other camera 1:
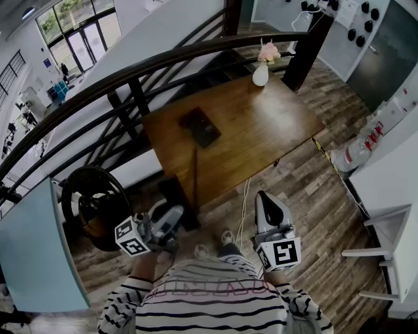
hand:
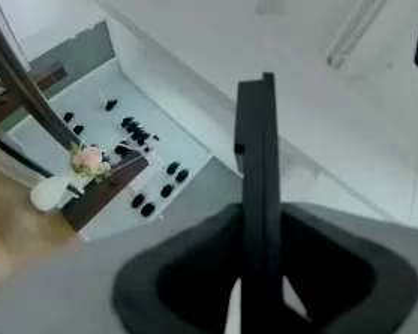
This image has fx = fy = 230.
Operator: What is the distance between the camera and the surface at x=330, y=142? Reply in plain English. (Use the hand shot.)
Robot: It's about 2.48 m away.
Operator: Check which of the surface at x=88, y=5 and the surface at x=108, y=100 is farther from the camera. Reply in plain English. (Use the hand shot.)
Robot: I think the surface at x=108, y=100.
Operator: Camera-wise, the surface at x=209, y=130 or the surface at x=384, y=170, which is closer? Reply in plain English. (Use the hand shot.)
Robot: The surface at x=384, y=170.
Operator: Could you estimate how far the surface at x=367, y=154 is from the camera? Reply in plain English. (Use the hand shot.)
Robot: 2.52 m or so.
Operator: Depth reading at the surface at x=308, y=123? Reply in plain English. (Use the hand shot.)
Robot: The depth is 2.51 m.
